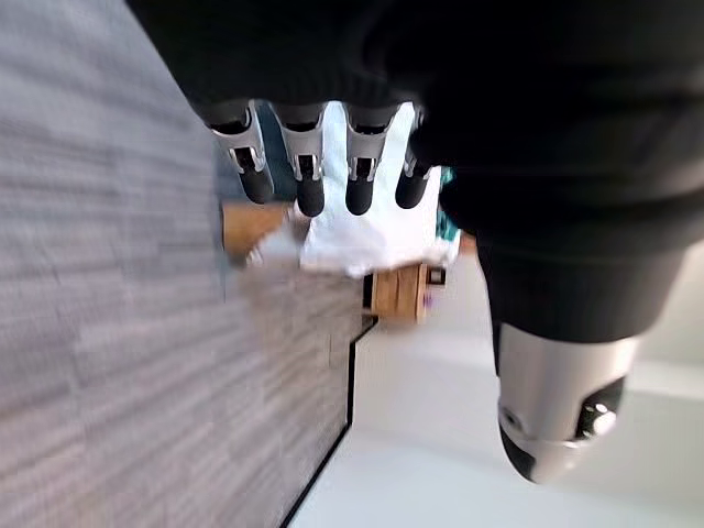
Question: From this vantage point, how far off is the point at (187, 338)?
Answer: 87.2 centimeters

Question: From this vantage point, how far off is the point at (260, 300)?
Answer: 113.3 centimeters

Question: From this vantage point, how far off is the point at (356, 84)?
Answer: 6.9 centimeters

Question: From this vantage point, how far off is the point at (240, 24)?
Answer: 6.1 centimeters

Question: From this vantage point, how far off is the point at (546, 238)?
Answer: 6.0 centimeters

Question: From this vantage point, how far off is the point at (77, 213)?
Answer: 59.5 centimeters

